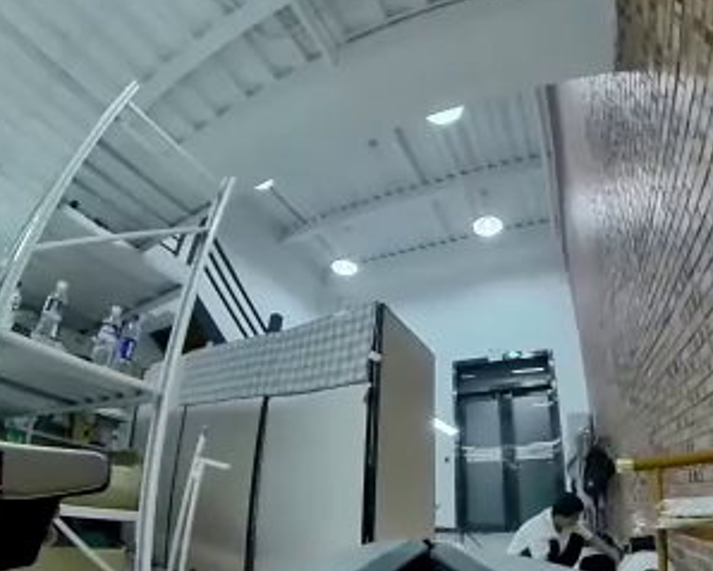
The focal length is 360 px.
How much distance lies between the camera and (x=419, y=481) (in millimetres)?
2020

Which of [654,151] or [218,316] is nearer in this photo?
[654,151]

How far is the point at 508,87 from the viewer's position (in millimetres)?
1626

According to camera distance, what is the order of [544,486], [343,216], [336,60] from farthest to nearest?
[343,216] → [544,486] → [336,60]

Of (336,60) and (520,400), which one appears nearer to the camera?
(336,60)

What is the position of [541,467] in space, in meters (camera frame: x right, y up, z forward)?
(2.985, -2.930, 4.864)

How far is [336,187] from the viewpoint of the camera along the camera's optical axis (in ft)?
22.172

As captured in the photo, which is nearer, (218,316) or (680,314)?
(680,314)

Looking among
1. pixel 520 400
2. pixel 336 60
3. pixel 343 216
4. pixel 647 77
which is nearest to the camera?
pixel 647 77

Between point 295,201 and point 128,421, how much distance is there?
4.739 m

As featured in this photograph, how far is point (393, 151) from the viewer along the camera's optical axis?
5936 mm

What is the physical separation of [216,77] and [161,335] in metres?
3.625

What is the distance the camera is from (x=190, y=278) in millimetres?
1386

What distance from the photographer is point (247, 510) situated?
1988 millimetres

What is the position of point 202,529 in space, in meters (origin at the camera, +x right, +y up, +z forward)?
(-1.145, -1.602, 2.114)

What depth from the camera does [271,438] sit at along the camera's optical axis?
7.063 feet

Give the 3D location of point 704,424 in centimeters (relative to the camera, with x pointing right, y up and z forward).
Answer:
(122.1, -44.2, 84.4)

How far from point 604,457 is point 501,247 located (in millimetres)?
5057

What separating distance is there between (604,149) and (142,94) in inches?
112.41

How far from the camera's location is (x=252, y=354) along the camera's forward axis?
2.627 meters

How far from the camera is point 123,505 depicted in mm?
955

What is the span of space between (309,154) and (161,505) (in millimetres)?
2779

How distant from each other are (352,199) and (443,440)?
4.760m
